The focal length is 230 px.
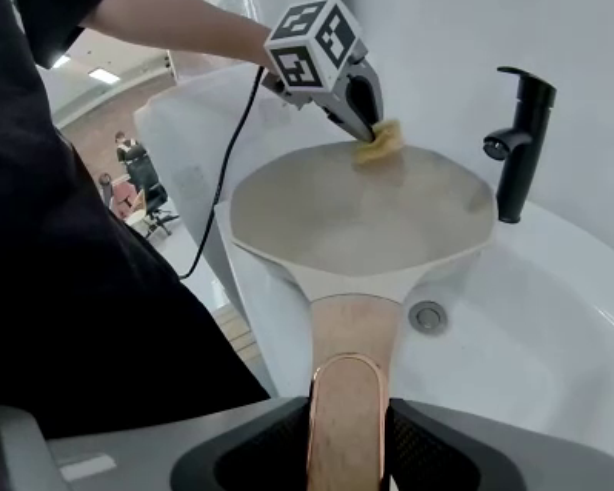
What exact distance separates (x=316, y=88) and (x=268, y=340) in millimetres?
270

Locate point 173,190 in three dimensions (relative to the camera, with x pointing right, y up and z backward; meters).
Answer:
(-0.265, 0.114, -0.449)

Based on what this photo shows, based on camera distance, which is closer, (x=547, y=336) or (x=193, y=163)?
(x=547, y=336)

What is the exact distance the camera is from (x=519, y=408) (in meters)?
0.10

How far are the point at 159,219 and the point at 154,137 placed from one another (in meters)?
2.70

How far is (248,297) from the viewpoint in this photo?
236 mm

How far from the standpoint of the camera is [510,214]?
238mm

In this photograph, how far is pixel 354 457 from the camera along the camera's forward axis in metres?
0.07

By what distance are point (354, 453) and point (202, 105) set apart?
0.53 meters

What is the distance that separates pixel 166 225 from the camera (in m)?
2.71

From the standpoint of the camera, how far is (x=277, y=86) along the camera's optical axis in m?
0.32

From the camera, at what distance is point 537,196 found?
0.848 ft

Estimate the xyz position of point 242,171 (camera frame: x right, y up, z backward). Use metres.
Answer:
(-0.133, 0.152, -0.483)

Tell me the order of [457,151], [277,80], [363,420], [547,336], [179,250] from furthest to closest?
1. [179,250]
2. [457,151]
3. [277,80]
4. [547,336]
5. [363,420]

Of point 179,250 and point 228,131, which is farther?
point 179,250

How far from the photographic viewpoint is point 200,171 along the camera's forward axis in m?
0.46

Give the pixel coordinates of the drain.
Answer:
[428, 316]

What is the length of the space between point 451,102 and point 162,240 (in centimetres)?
287.2
